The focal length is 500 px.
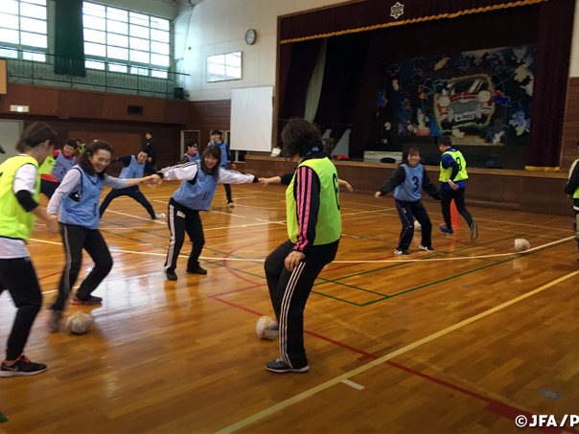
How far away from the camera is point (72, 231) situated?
14.0 feet

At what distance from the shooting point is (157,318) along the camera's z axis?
170 inches

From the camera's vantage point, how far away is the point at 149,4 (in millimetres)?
22681

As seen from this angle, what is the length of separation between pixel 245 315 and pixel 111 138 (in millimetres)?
18847

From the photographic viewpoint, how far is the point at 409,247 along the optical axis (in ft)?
25.6

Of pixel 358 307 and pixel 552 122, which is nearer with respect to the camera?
pixel 358 307

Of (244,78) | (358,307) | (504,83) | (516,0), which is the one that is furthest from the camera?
(244,78)

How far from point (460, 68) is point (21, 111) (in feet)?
52.3

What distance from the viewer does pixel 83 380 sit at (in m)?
3.12

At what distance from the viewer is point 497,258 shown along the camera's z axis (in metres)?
7.22

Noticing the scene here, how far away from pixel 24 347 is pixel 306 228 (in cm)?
202

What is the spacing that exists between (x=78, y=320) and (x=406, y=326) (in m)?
2.69

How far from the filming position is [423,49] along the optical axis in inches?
742

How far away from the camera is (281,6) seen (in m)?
18.4

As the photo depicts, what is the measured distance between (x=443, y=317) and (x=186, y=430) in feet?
9.08

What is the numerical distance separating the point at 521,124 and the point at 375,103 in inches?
237

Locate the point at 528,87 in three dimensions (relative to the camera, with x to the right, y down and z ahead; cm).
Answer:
(772, -418, 1611)

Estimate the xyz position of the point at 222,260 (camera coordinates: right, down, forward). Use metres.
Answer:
(-0.88, 0.57, 6.61)

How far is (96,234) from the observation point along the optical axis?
446cm

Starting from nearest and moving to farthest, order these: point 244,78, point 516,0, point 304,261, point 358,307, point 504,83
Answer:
point 304,261 < point 358,307 < point 516,0 < point 504,83 < point 244,78

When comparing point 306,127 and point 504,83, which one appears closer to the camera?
point 306,127

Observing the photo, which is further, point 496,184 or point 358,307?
point 496,184

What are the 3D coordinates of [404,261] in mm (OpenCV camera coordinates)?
(1574, 606, 6869)
